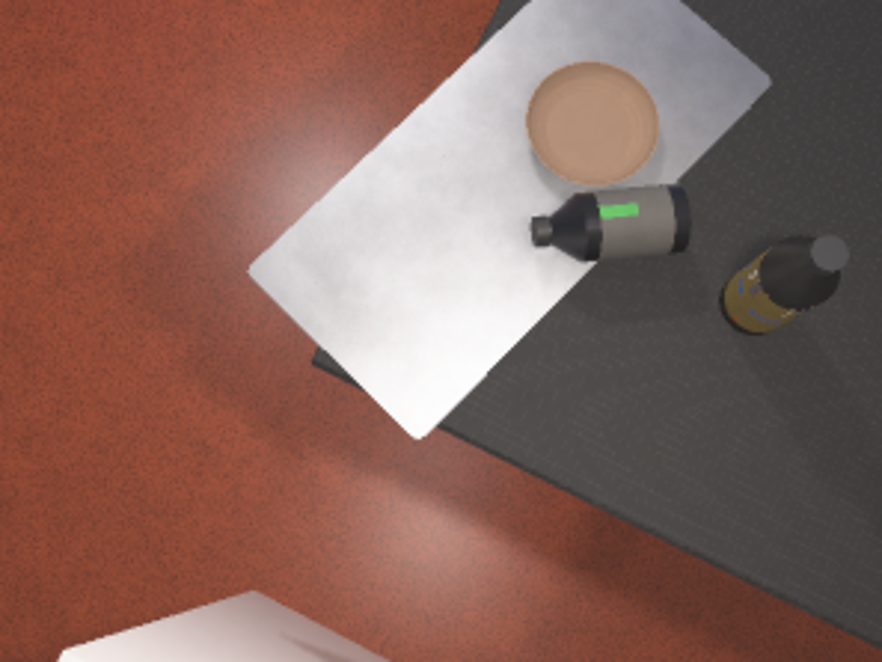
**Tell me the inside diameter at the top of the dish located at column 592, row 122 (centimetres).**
12.8

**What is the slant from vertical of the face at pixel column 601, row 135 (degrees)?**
90

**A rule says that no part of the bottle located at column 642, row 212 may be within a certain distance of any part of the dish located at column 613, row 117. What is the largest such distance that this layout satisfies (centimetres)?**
1.3

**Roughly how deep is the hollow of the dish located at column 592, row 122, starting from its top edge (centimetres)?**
1.8

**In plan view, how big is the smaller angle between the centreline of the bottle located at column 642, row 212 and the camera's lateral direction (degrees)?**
7

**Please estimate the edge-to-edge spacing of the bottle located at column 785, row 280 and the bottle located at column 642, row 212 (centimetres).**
5.3

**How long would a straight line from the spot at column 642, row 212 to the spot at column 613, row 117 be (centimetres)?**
13.8

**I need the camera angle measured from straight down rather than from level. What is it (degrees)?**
13

